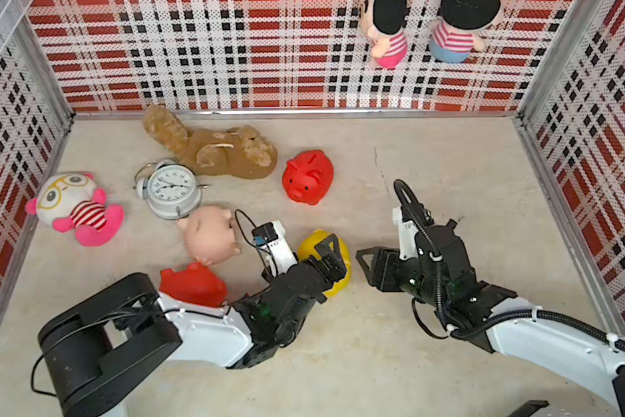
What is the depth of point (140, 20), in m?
1.072
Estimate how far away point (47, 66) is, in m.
1.153
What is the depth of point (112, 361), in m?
0.461
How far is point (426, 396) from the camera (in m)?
0.830
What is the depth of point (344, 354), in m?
0.862
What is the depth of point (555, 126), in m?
1.173
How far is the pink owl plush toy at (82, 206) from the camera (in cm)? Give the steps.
True size ≈ 19.3 cm
Endpoints: (43, 181), (120, 231)
Size in the image = √((120 − 43)² + (231 − 181)²) = 92 px
Focal length ≈ 490 px
Distance = focal length × true size / size in the image = 490 × 19.3 / 92 = 102.8 cm
